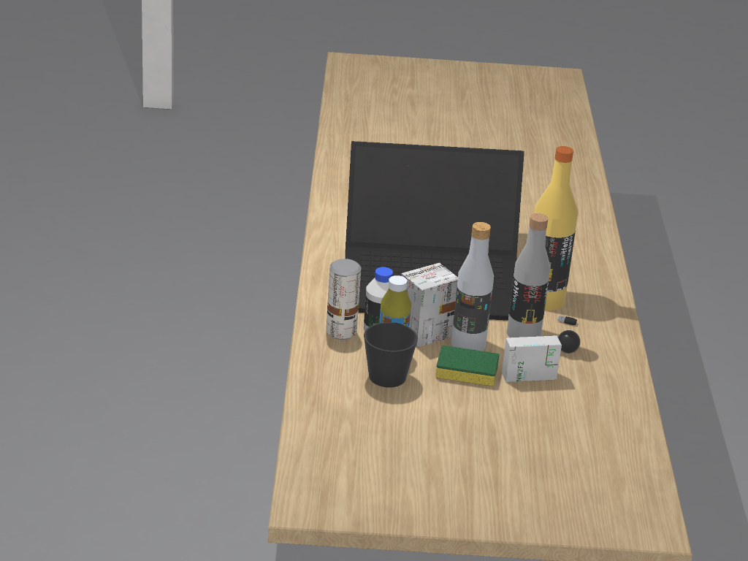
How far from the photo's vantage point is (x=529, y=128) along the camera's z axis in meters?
3.485

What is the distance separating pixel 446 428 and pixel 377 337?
0.210 m

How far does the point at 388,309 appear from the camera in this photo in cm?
261.1

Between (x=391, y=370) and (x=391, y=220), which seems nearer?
(x=391, y=370)

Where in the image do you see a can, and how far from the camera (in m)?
(343, 299), 2.659 m

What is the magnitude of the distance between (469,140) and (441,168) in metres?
0.489

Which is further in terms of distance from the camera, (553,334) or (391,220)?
(391,220)

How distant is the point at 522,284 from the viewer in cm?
267.8

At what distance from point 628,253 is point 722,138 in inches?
34.94

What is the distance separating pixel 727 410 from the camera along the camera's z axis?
374.0cm

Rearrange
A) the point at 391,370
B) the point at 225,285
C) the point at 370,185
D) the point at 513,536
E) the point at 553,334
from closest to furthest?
the point at 513,536 → the point at 391,370 → the point at 553,334 → the point at 370,185 → the point at 225,285

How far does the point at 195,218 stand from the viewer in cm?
437.8

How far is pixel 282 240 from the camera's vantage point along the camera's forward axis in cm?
430.4

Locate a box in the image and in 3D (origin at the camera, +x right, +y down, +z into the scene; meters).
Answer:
(531,359), at (0.260, 0.130, 2.610)

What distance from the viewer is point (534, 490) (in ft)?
7.813

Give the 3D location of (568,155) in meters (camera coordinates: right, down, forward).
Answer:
(0.332, -0.214, 2.698)

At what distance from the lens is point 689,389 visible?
3804 millimetres

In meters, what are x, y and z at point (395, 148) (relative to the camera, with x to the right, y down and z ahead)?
(0.040, -0.245, 2.934)

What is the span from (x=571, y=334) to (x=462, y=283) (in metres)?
0.217
